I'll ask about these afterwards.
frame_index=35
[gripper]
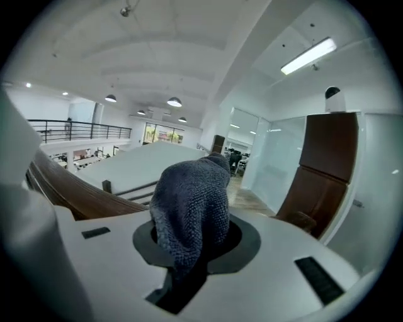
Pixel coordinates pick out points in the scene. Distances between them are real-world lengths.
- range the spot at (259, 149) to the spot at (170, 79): 3.93 meters
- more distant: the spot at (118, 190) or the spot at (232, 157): the spot at (232, 157)
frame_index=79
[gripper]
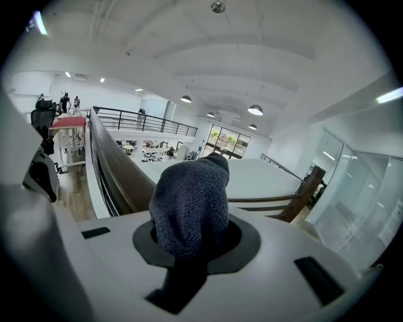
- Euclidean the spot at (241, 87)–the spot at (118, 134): 5.35 meters
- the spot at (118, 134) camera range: 3.26 meters
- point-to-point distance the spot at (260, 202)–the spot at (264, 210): 0.17 meters
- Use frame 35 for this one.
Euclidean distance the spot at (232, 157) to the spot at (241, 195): 1.67 meters
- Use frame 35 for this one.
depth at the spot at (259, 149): 2.59 meters
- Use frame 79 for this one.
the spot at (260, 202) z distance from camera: 1.26 meters
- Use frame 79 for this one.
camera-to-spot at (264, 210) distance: 1.24 meters
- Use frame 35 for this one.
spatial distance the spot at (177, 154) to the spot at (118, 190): 1.53 meters
